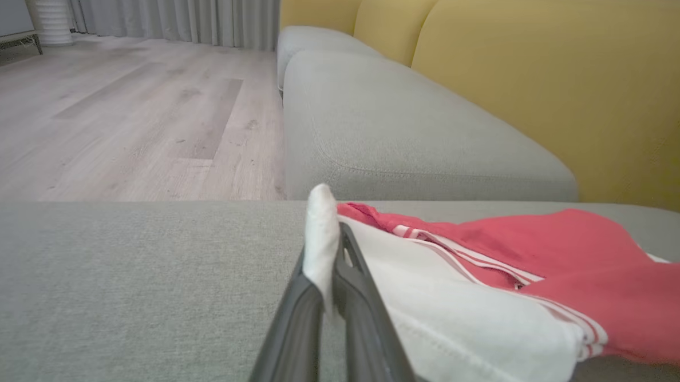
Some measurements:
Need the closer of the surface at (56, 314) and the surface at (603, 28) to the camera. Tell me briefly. Looks like the surface at (56, 314).
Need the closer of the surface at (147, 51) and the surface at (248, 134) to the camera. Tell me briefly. Looks like the surface at (248, 134).
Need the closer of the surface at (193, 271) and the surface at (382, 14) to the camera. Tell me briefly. Looks like the surface at (193, 271).
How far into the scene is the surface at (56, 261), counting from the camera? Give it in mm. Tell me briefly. Roughly 175 mm.
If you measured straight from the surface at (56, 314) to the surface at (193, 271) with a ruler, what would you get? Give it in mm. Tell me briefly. Looks like 76 mm.
